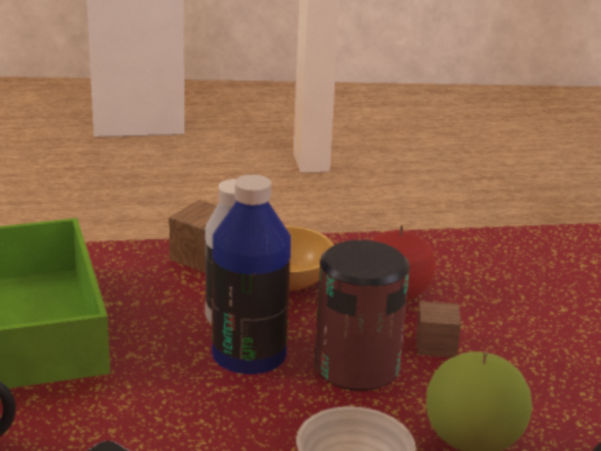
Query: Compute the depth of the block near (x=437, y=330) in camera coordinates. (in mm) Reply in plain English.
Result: That's 975 mm.
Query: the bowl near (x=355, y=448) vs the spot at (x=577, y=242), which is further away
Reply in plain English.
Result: The spot at (x=577, y=242) is further.
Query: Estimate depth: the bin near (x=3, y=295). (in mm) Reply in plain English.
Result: It's 1041 mm away.
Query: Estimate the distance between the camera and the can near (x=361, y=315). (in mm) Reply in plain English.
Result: Looks like 897 mm.
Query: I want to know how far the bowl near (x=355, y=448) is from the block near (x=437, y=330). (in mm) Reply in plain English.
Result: Roughly 160 mm in a straight line.
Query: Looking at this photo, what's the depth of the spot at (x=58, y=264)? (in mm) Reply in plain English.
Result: The camera is 1081 mm from the spot at (x=58, y=264).
